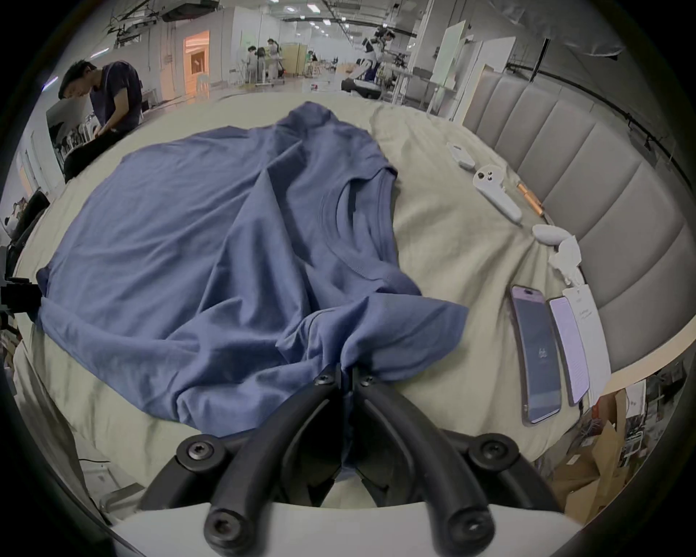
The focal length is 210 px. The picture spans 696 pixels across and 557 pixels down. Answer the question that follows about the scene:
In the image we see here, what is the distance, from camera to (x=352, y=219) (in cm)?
20.4

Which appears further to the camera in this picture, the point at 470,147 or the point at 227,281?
the point at 470,147

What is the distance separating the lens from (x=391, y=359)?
0.364ft

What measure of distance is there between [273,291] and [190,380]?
9.2 cm

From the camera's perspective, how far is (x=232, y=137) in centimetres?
28.1

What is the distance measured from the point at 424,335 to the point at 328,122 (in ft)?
1.311

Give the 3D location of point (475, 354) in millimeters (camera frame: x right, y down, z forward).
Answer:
(111, 66, 150)

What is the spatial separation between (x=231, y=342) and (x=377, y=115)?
0.665 metres

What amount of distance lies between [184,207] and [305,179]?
14.9 centimetres

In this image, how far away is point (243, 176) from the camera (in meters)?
0.215

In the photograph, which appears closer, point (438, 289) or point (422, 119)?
point (438, 289)

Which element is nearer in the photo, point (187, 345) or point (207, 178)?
point (187, 345)

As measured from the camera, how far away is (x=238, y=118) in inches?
14.57

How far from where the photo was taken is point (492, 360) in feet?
0.487

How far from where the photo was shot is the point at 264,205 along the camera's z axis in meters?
0.175

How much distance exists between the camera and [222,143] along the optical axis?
26.4 cm

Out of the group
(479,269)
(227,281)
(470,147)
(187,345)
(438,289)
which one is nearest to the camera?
(187,345)

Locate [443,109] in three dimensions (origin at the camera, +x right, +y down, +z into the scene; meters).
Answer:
(1.687, -3.000, 2.574)

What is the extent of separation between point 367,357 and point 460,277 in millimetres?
142

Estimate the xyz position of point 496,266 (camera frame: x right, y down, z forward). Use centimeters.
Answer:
(18.2, -1.6, 21.2)

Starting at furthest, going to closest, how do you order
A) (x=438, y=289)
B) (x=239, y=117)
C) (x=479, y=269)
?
(x=239, y=117), (x=479, y=269), (x=438, y=289)

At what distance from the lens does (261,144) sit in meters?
0.256

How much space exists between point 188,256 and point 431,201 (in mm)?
297
